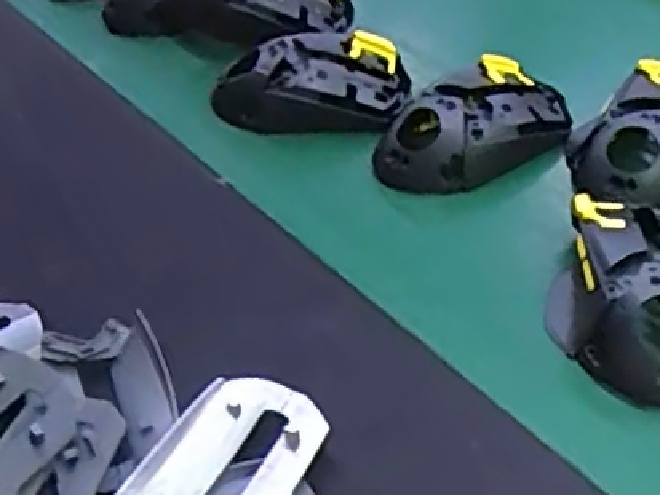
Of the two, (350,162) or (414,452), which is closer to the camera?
(414,452)

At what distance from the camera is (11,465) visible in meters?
0.387

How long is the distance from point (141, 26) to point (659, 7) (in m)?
0.467

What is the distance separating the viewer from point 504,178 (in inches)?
20.27

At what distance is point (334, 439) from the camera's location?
0.370m

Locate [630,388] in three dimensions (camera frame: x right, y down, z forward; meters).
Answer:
(0.129, 0.061, 0.402)

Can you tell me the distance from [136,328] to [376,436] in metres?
0.124

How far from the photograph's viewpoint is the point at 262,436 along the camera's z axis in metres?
0.381

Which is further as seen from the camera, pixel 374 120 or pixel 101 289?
pixel 374 120

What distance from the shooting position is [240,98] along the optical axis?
558mm

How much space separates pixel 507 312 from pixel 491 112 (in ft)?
0.386

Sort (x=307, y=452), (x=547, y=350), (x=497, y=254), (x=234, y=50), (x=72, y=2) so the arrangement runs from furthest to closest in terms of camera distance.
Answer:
1. (x=72, y=2)
2. (x=234, y=50)
3. (x=497, y=254)
4. (x=547, y=350)
5. (x=307, y=452)

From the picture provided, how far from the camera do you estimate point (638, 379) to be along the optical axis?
39.8 cm

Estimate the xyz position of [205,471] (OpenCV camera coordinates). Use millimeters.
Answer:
(-49, 88, 373)

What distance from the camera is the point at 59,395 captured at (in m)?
0.401

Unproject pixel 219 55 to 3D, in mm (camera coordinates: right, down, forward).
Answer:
(-72, -126, 607)

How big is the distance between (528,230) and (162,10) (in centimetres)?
30.6

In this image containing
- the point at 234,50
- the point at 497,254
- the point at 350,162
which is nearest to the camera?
the point at 497,254

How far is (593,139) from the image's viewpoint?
1.610 ft

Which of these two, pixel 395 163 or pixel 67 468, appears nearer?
pixel 67 468

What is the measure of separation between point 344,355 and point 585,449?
0.372ft

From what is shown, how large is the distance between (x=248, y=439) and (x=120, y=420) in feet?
0.173

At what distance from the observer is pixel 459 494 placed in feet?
1.201
